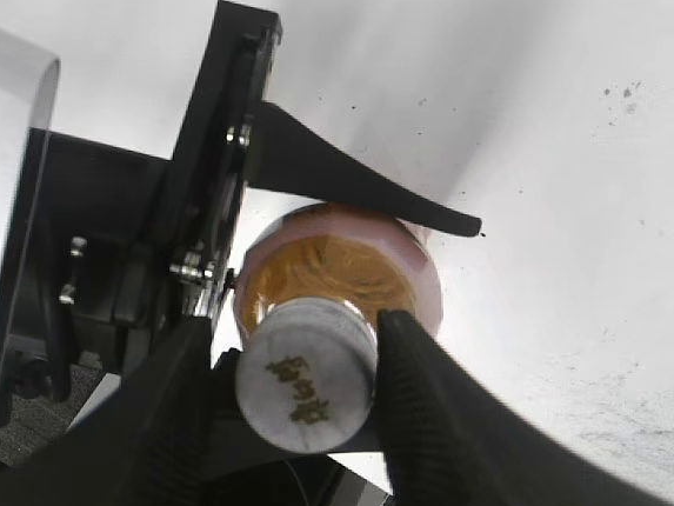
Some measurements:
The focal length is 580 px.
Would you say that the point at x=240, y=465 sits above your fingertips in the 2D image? No.
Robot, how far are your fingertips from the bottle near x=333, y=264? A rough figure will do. Estimated at 4 centimetres.
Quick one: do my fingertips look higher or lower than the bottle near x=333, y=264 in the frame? The fingertips are lower in the frame.
